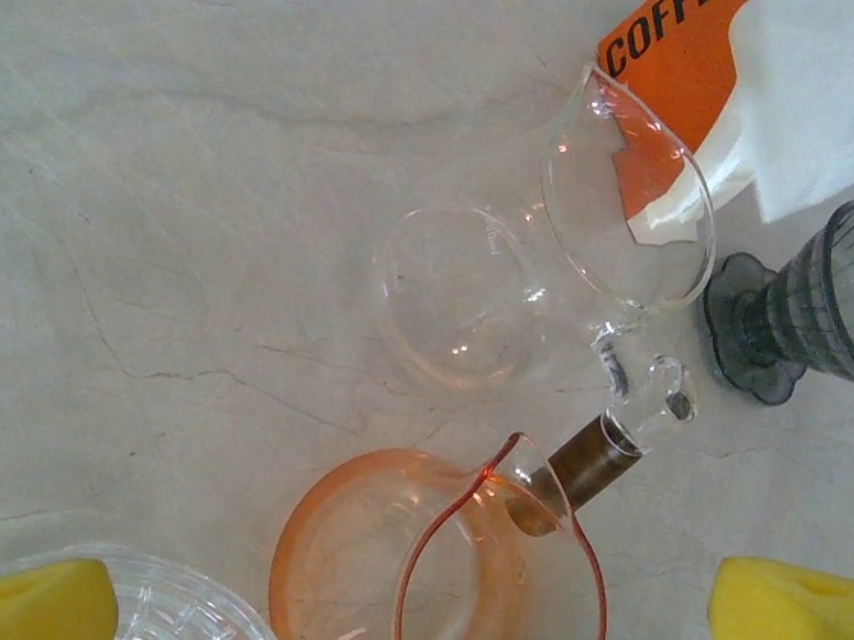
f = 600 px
- Which side would I find the orange jug near x=431, y=593 on relative to my fingers, left or right?
- right
- The orange packet near x=674, y=55 is the target. How far do I shift sideways and vertically to align?
- 141mm to the right; 83mm up
- Is the grey dripper near x=824, y=302 left or right of the gripper, and by how much?
- 204mm to the right
- How far forward must the end effector still travel before its fingertips draw level with the orange packet near x=674, y=55?
- roughly 283mm
- In gripper-forward terms, how far away is the grey dripper near x=824, y=302 from the tips?
- roughly 204mm
